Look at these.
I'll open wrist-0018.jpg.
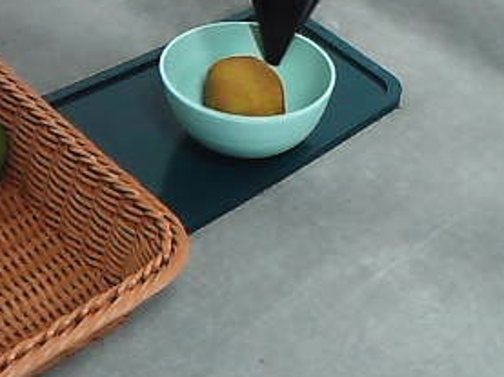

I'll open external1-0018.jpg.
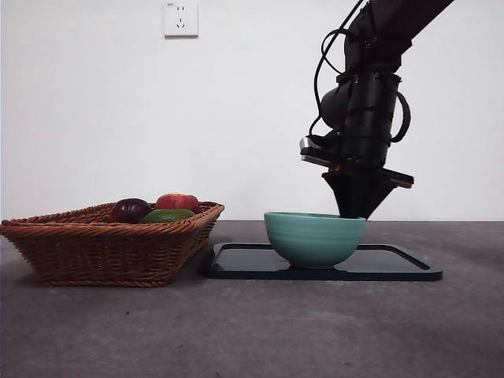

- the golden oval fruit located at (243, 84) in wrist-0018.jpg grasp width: 0.055 metres
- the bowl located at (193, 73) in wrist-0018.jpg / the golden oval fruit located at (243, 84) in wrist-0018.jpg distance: 0.051 metres
